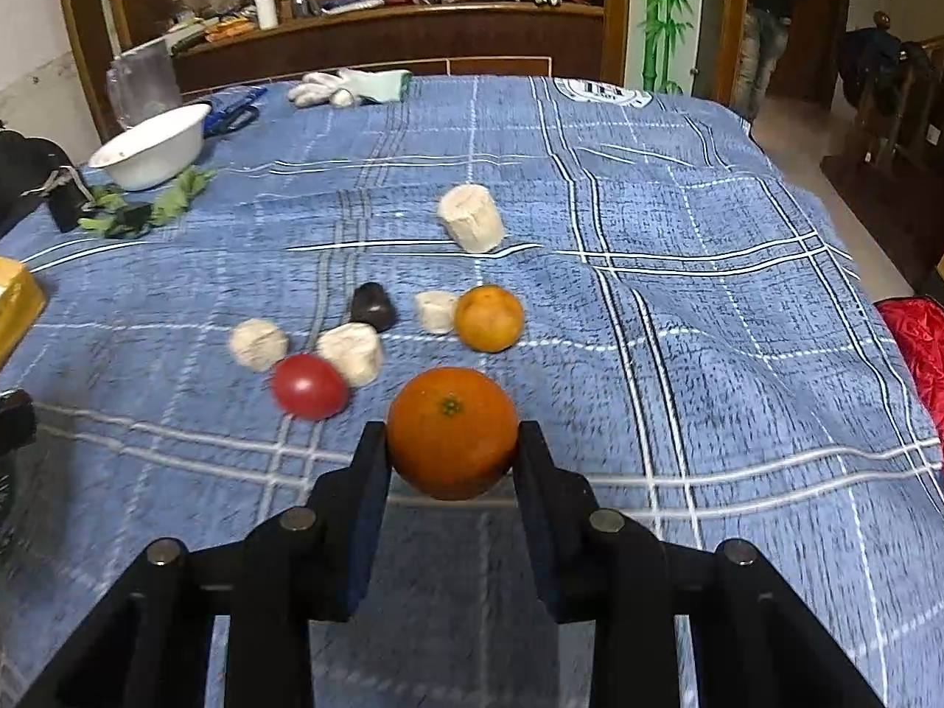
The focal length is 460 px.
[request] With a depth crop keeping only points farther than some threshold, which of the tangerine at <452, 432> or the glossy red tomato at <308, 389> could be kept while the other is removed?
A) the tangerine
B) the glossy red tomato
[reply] B
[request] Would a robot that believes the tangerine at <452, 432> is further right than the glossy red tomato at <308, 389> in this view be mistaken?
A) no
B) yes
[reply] A
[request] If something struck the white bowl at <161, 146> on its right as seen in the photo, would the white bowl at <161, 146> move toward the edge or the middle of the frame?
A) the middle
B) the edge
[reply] B
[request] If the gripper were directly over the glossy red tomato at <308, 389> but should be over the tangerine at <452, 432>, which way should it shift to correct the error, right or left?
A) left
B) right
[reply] B
